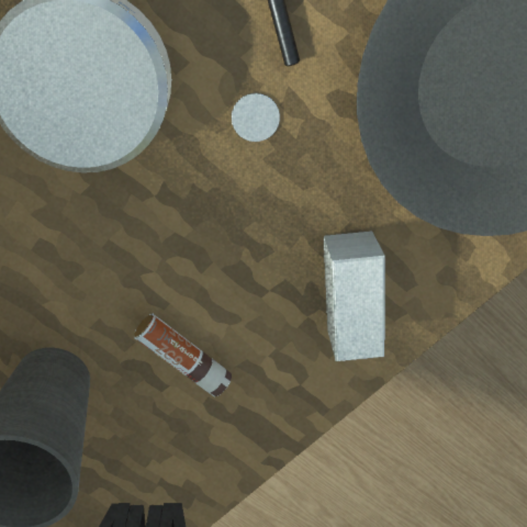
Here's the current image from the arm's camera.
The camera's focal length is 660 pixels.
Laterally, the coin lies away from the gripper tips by 0.7 inches to the right.
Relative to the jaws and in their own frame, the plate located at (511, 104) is 6.2 inches to the right, 0.4 inches up and 10.9 inches forward.
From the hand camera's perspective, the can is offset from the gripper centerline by 1.1 inches up.
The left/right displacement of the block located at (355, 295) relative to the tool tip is 2.9 inches to the right.
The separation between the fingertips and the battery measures 11.6 inches.
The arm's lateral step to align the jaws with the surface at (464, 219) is 5.3 inches to the right.
